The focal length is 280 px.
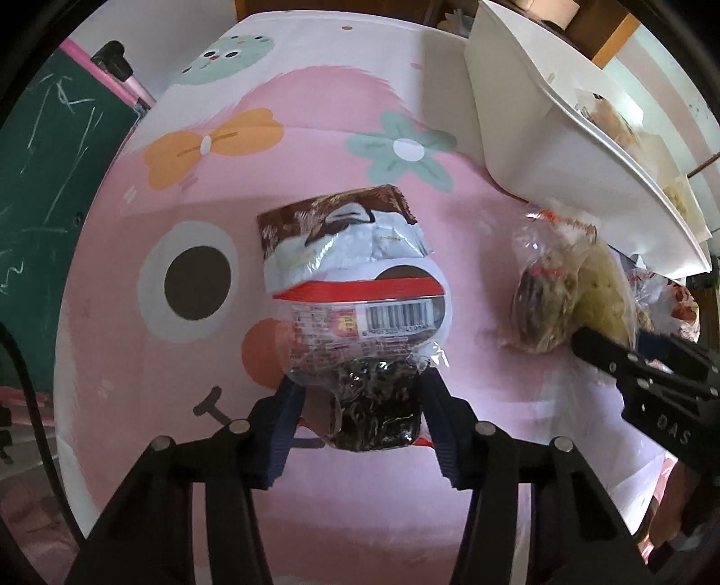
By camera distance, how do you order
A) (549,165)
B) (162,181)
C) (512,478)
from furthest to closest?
1. (162,181)
2. (549,165)
3. (512,478)

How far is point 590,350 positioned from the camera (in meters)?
0.120

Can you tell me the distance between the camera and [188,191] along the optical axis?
13.8 cm

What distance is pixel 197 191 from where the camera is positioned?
0.139 meters

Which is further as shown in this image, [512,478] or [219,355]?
[219,355]

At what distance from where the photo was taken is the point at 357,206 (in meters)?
0.125

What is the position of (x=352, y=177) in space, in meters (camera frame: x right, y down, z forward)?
(-0.003, -0.075, 0.150)

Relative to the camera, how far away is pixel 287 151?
0.492 ft

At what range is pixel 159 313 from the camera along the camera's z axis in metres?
0.123

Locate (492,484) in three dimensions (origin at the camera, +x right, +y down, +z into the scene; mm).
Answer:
(33, 44, 52)

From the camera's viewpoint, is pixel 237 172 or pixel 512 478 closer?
pixel 512 478

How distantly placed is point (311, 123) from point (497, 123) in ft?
0.412

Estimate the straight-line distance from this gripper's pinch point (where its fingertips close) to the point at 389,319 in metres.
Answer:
0.032

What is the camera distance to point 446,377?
13.3 cm

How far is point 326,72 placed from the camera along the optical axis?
6.75 inches

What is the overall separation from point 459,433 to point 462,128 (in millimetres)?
207

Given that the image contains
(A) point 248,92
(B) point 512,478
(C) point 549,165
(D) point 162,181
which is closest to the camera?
(B) point 512,478

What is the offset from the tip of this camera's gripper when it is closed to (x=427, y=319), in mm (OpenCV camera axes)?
(35, -27, 6)

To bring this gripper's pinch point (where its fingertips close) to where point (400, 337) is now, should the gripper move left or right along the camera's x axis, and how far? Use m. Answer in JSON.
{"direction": "right", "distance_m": 0.020}

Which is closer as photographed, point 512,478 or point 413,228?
point 512,478

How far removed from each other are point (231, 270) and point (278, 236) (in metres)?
0.031

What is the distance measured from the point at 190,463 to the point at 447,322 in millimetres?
129

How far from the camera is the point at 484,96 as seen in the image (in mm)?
155

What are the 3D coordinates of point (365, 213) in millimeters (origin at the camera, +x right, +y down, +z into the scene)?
(4, -42, 123)

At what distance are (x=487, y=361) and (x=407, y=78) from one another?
0.767 feet

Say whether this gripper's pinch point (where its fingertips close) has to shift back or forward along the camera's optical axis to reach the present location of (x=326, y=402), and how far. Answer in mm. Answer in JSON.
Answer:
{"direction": "back", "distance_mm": 30}

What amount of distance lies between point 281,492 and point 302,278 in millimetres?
108
